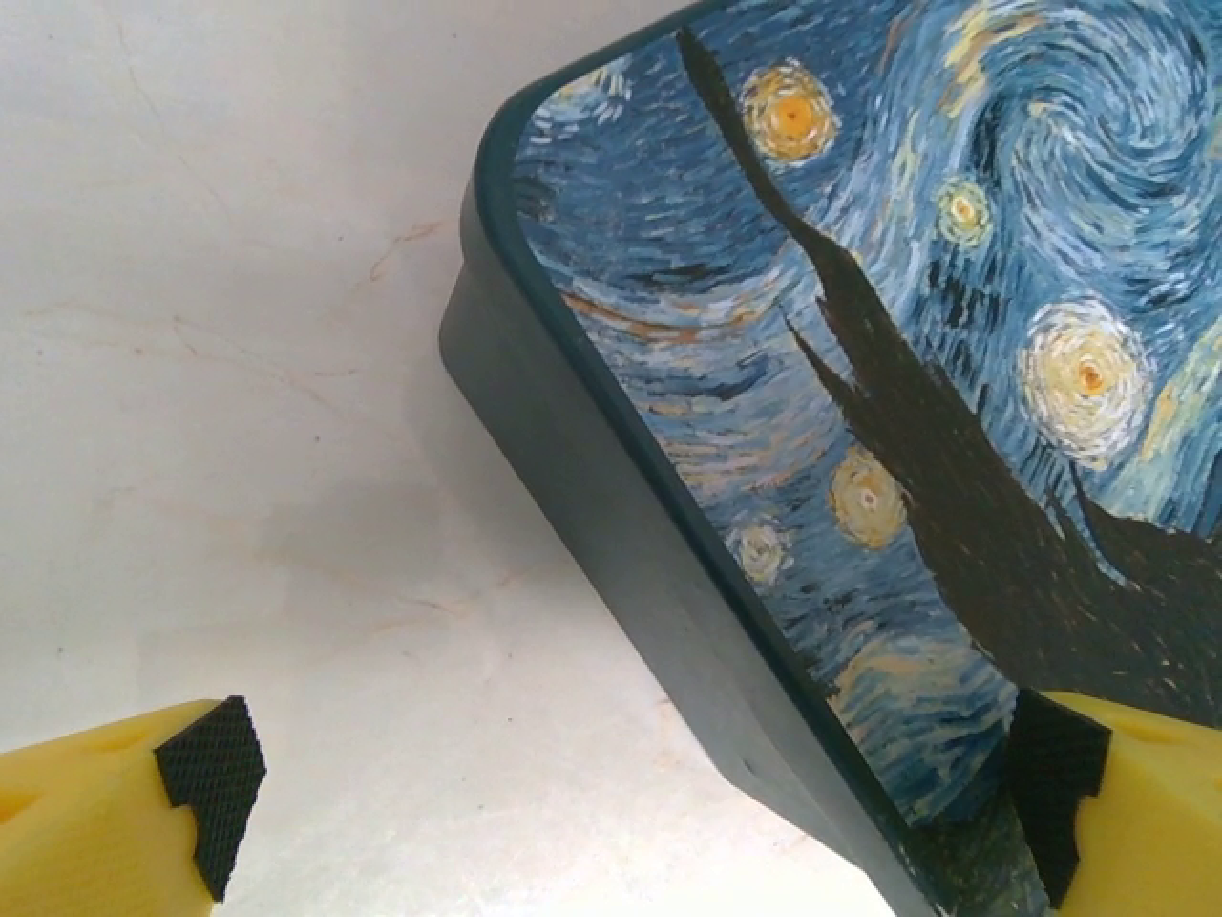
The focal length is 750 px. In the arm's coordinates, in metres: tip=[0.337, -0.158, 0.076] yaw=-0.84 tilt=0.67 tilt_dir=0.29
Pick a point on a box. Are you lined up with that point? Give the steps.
Box: pixel (860, 383)
Where the gripper would land if lowered straight down: (532, 668)
Error right in the picture ≈ 0.027 m
Error up in the picture ≈ 0.043 m
Picture right, in the arm's axes = (cos(yaw), sin(yaw)) = (cos(-0.84), sin(-0.84)) = (0.667, -0.745)
Picture up, in the arm's axes = (-sin(yaw), cos(yaw)) = (0.745, 0.667)
Move = error right × picture right + error up × picture up = 0.027 × (0.667, -0.745) + 0.043 × (0.745, 0.667) = (0.050, 0.009) m
New position = tip + move = (0.337, -0.158) + (0.050, 0.009) = (0.387, -0.149) m
Distance to move = √(0.050² + 0.009²) = 0.051 m
Lined up (within 0.02 m)? 0.051 ≥ 0.02, so no
